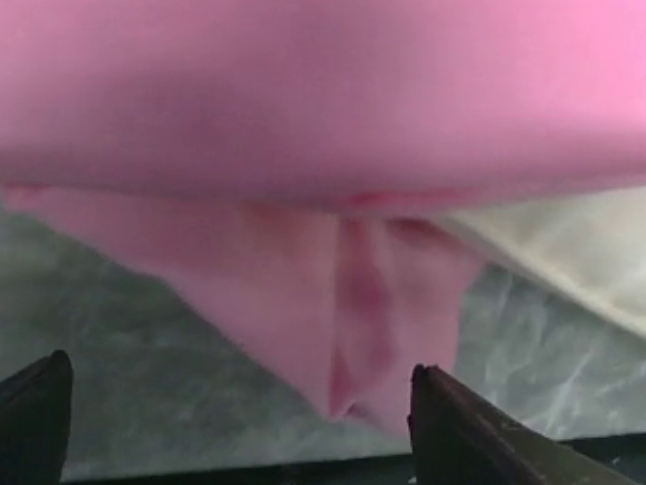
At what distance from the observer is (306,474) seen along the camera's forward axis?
0.659 ft

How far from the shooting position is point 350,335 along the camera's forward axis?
0.608 ft

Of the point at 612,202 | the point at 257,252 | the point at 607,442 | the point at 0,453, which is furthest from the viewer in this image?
the point at 607,442

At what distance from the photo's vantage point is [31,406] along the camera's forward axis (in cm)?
12.0

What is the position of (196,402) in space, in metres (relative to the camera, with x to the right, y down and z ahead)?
(-0.031, 0.040, 0.181)

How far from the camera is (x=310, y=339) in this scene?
18.2 cm

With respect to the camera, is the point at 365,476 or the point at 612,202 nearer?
the point at 612,202

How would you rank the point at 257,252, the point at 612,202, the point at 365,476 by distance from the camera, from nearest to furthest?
the point at 612,202
the point at 257,252
the point at 365,476

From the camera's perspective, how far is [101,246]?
160mm

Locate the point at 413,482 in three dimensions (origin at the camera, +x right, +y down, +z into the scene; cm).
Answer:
(2.6, 7.0, 21.6)

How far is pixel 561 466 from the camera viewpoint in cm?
9.4

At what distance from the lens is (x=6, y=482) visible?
4.25 inches

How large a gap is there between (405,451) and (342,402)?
0.112ft

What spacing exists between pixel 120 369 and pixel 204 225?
0.040 meters

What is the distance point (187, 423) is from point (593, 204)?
0.107 m

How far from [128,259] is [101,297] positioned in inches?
0.43

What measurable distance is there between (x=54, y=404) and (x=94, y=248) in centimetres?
4.1

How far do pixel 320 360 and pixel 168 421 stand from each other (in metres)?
0.041

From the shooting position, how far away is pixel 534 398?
0.746 feet

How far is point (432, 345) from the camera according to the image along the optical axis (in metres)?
0.199

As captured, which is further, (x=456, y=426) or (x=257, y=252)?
(x=257, y=252)

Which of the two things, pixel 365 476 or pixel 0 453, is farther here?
pixel 365 476

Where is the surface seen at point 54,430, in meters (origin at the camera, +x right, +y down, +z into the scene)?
(-0.050, 0.035, 0.132)
